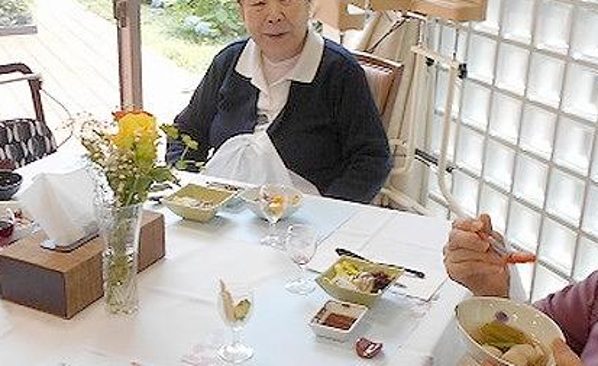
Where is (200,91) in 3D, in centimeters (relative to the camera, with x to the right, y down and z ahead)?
(-30, -28, 251)

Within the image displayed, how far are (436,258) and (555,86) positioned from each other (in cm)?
130

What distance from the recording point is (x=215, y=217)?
5.98ft

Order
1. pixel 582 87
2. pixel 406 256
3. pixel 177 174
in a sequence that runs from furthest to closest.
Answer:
pixel 582 87
pixel 177 174
pixel 406 256

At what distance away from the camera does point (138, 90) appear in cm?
358

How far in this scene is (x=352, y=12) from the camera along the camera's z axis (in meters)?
2.85

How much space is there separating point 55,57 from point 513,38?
1.88m

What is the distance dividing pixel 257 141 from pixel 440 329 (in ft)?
3.01

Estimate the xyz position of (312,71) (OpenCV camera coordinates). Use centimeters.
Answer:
(4, -31, 234)

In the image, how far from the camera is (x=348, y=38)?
344 centimetres

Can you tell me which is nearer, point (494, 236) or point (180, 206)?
point (494, 236)

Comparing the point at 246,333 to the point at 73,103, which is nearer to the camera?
the point at 246,333

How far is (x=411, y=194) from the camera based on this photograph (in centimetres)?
348

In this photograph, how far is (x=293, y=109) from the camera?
2349 millimetres

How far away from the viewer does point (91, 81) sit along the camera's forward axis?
141 inches

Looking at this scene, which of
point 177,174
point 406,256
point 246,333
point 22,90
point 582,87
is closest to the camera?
point 246,333

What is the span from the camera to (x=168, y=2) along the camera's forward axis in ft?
12.5

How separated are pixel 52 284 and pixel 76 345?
0.13 metres

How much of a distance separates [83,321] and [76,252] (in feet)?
0.43

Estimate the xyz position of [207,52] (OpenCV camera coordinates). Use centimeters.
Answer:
(-46, -66, 420)

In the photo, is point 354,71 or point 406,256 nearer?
point 406,256

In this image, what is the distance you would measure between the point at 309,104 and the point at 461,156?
42.3 inches

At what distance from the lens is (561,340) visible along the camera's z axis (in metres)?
0.99
